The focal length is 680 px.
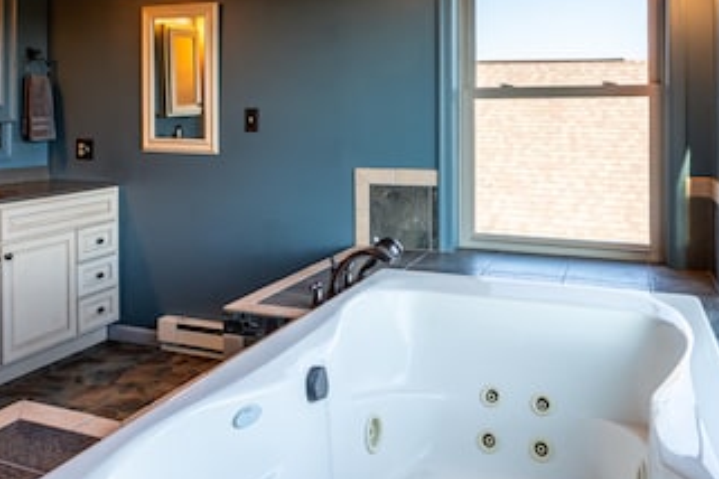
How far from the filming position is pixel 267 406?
5.11 ft

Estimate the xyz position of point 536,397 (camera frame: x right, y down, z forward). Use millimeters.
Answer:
(490, 429, 2003)

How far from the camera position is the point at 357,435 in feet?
6.35

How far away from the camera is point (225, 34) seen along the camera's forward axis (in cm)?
325

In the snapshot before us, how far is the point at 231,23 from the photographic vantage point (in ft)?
10.6

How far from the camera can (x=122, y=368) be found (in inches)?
134

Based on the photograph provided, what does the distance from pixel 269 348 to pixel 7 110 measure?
8.49ft

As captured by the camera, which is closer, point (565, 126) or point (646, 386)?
point (646, 386)

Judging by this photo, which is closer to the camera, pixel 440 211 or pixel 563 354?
pixel 563 354

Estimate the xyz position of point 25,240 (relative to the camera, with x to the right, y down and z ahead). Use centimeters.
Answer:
(-153, 0, 308)

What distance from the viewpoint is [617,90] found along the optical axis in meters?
2.74

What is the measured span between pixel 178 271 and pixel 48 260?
2.10ft

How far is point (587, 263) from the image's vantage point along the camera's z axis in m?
2.77

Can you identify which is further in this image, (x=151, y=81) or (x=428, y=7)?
(x=151, y=81)

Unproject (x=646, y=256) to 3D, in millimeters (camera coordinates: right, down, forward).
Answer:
(1132, 53, 2779)

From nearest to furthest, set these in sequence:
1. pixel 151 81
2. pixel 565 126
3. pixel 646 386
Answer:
pixel 646 386, pixel 565 126, pixel 151 81

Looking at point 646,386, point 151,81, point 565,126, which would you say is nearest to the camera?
point 646,386

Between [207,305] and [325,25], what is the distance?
154 centimetres

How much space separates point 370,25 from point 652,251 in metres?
1.51

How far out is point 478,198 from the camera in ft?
9.88

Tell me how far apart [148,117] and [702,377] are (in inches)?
113

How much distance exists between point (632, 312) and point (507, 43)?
140 centimetres

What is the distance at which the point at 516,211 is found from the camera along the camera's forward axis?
2.96 meters
